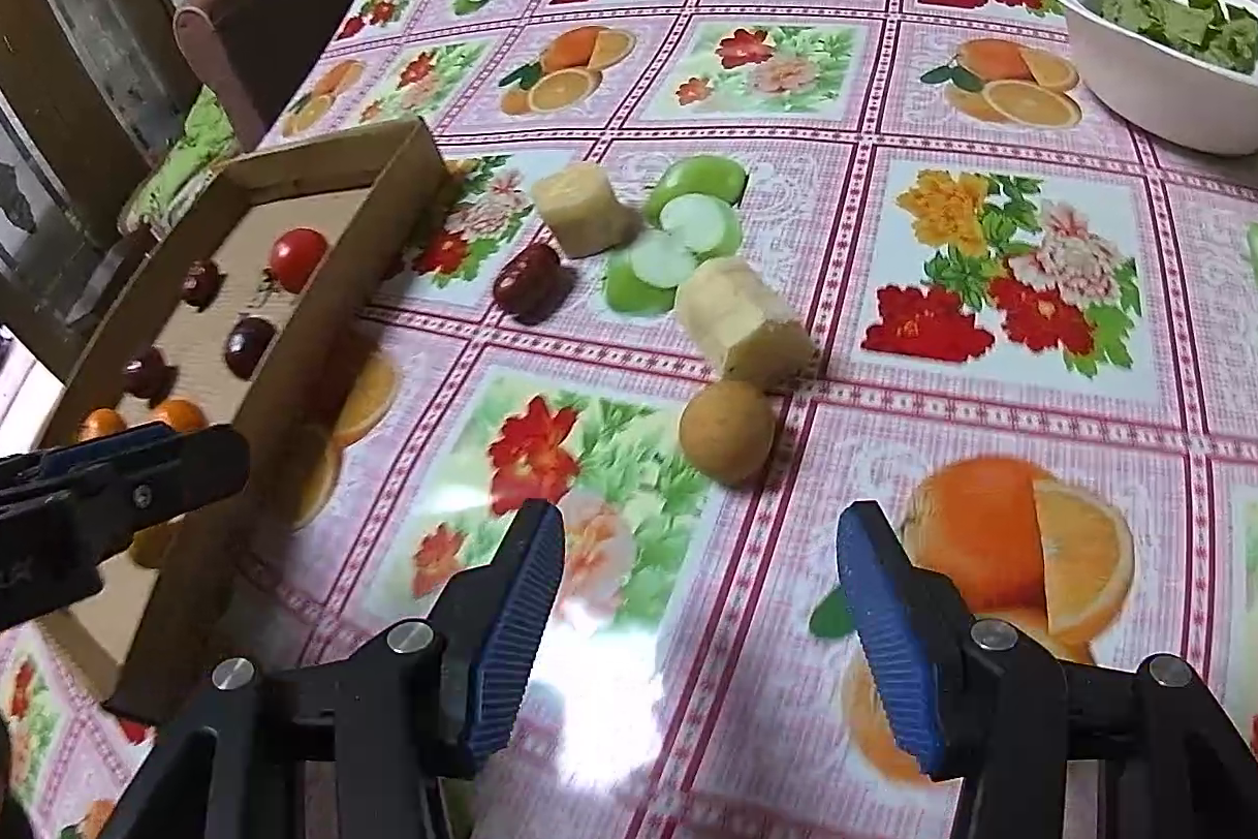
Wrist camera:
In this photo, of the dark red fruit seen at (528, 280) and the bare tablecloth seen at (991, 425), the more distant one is the dark red fruit.
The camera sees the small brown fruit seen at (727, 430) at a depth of 16 centimeters.
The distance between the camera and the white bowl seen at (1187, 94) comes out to 18 centimeters.
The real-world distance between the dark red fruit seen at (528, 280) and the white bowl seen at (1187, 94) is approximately 26 centimeters.
